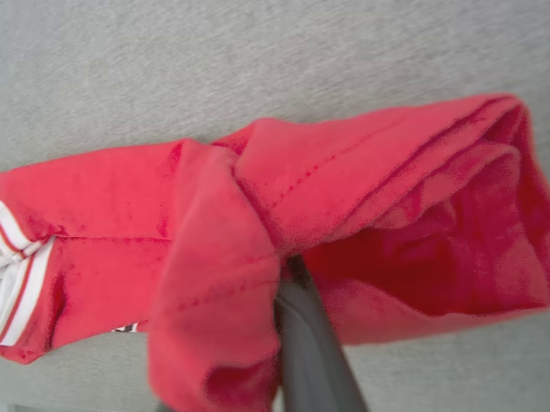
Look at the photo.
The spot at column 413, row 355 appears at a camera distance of 0.164 metres.
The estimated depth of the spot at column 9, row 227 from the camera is 0.255 metres.
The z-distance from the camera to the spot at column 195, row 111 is 0.209 metres.
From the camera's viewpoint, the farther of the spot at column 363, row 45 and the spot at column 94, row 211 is the spot at column 94, row 211.
